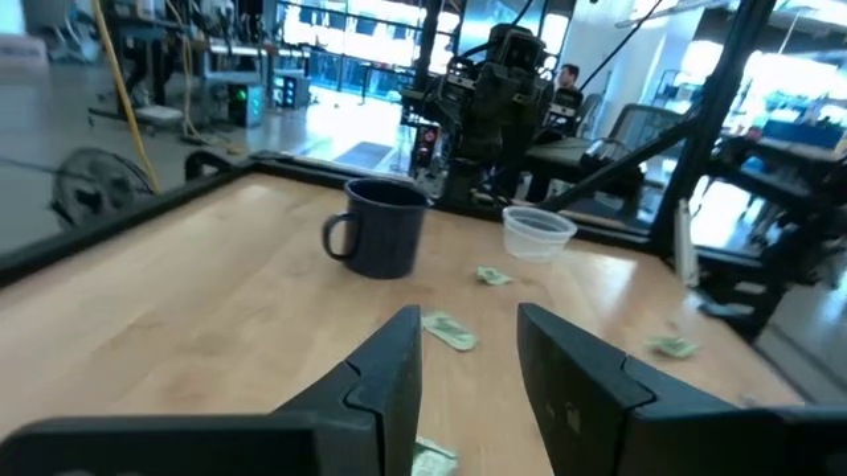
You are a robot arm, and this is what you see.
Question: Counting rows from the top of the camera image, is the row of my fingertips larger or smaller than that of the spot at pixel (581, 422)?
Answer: The row number is smaller for the fingertips.

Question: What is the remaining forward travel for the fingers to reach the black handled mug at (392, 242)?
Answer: That'd be 35.1 cm.

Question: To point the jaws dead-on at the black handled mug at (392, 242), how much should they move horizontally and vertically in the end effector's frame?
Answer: Move 5.0 cm left and 10.7 cm down.

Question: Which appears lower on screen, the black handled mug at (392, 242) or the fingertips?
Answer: In the frame, the fingertips appear lower than the black handled mug at (392, 242).

